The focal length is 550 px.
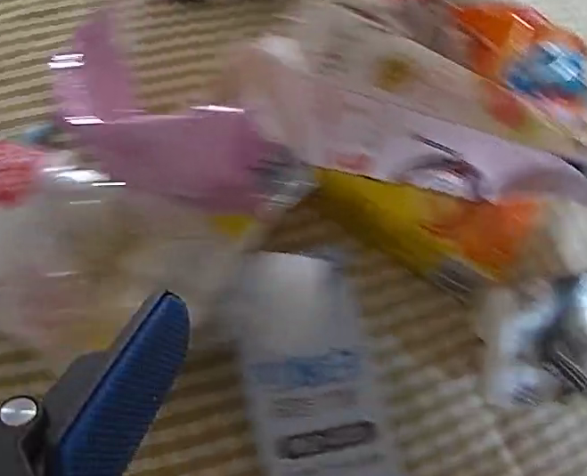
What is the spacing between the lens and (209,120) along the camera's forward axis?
159 mm

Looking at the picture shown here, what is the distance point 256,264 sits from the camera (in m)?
0.164

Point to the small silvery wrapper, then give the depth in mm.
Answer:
(558, 338), 211 mm

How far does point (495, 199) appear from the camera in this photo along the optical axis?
0.227 m

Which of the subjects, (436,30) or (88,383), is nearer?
(88,383)

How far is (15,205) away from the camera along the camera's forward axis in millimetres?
141

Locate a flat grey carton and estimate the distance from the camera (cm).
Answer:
(339,454), 18.5 cm

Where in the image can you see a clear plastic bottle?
[5,205]

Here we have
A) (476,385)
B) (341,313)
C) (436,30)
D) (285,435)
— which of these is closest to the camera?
(285,435)

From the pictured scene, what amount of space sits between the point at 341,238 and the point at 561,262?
0.388 ft

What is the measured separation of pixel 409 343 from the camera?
0.242 metres

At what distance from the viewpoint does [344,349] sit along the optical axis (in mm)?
202

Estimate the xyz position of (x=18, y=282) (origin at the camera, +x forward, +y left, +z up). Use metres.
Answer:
(0.143, 0.079, -0.015)

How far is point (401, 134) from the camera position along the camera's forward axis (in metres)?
0.199

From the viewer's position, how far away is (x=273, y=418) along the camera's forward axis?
0.190 metres

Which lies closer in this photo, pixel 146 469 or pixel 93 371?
pixel 93 371

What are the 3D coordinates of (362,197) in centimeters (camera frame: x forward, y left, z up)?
(23.1, -2.9, 1.7)

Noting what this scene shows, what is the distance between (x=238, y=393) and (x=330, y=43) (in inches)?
5.70

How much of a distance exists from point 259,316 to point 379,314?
9.7 centimetres

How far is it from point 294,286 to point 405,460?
4.25 inches
